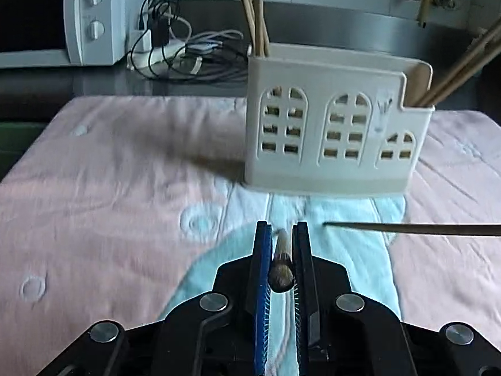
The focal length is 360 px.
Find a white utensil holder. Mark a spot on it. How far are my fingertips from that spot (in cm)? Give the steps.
Where the fingertips would meet: pixel (283, 235), depth: about 13.1 cm
White utensil holder: pixel (330, 125), depth: about 33.8 cm
Forward = object depth - fingertip depth = 33.8 - 13.1 = 20.7 cm
Right of the fingertips: about 4.4 cm
Down from the fingertips: about -5.1 cm
Total distance = sqrt(forward^2 + right^2 + down^2) = sqrt(20.7^2 + 4.4^2 + (-5.1)^2) = 21.8 cm
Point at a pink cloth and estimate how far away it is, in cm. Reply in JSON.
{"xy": [100, 221], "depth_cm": 29.8}
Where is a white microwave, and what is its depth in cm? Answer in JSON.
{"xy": [71, 13], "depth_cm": 61.7}
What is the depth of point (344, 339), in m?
0.07
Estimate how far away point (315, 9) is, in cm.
104.5
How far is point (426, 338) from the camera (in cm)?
6.8
